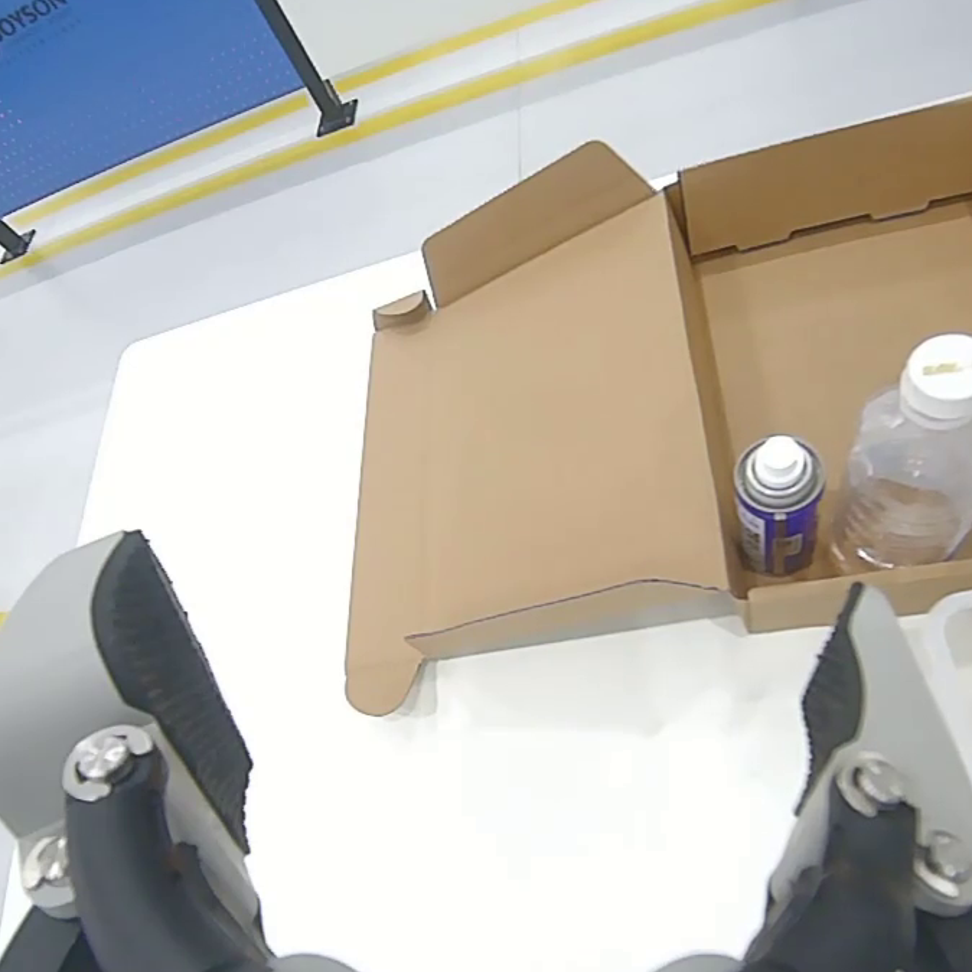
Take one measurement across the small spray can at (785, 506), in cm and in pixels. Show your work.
True size ~ 4.2 cm
Endpoints: (736, 506), (819, 506)
Size in pixels = 819 - 736 = 83 px
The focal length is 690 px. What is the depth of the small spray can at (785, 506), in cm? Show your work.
Depth = focal length * true size / size in pixels = 690 * 4.2 / 83 = 34.9 cm
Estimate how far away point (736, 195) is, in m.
0.486
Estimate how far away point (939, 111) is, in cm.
42.9
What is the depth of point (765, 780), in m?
0.384
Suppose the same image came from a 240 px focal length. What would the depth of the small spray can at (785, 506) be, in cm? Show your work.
Depth = focal length * true size / size in pixels = 240 * 4.2 / 83 = 12.1 cm
